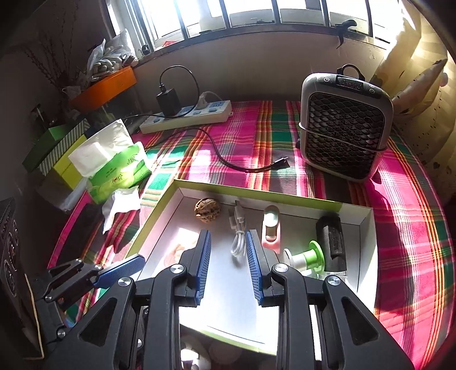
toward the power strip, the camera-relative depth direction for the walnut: farther
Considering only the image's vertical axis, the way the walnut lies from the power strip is down.
